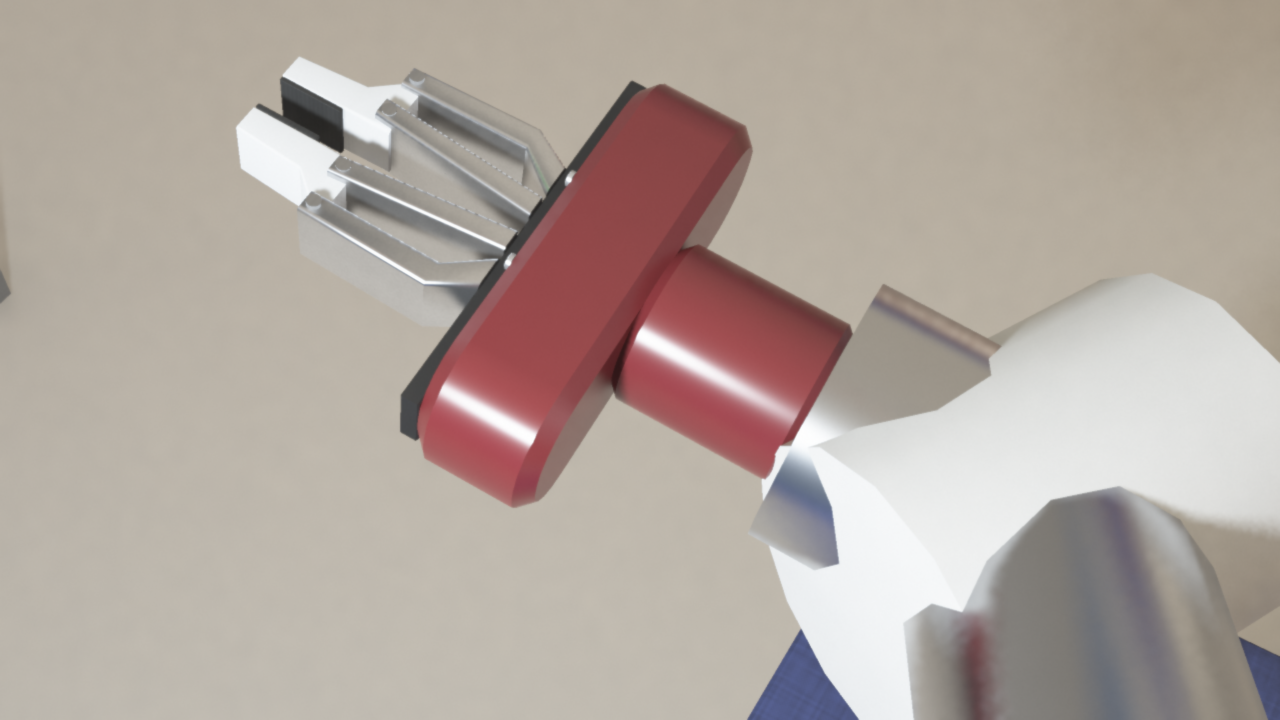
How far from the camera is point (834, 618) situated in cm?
47.1

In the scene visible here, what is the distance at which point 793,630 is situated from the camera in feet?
4.866

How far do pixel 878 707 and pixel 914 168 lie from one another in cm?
140.8

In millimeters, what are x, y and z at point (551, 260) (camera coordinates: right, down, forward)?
(-24, -27, 459)

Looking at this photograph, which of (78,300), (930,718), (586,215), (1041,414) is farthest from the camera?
(78,300)

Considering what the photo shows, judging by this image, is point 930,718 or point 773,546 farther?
point 773,546

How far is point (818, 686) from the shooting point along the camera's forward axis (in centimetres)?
60.3

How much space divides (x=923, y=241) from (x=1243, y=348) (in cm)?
133.4

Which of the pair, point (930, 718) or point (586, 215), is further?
point (586, 215)

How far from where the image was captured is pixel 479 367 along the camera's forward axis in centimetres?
44.0

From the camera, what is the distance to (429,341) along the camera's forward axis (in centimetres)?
166.7

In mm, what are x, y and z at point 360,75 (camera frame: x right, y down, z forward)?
(-316, -322, 1892)

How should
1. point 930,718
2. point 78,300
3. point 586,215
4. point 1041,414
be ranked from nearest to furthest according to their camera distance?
point 930,718, point 1041,414, point 586,215, point 78,300

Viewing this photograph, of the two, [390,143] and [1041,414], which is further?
[390,143]

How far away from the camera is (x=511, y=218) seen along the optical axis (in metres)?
0.487

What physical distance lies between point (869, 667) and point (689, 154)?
154 mm

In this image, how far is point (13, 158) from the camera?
70.96 inches

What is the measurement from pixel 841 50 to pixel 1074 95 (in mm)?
269

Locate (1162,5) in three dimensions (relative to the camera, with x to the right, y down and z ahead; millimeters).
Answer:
(624, -423, 1996)

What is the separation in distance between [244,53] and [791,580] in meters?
1.561

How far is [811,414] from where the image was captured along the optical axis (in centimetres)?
43.6

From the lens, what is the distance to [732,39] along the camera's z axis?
1943mm

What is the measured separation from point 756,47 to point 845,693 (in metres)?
1.520
